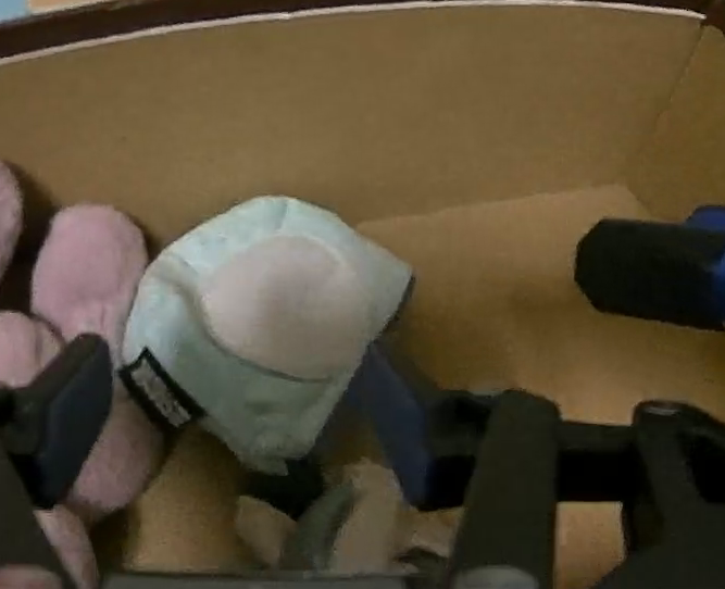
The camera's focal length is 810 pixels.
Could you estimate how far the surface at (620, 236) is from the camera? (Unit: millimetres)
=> 150 millimetres
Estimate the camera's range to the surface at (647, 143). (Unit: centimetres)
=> 33.5 centimetres
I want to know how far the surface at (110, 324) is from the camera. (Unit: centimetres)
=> 24.6 centimetres
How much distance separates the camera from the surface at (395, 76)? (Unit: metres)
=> 0.271 metres
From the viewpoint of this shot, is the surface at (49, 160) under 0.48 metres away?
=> yes
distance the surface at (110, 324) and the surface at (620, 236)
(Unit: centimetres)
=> 16.1 centimetres
